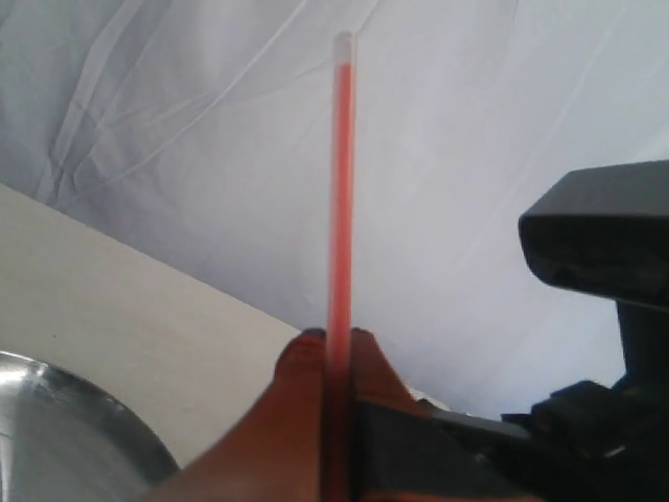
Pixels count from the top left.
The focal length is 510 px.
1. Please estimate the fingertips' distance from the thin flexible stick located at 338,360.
1.6 centimeters
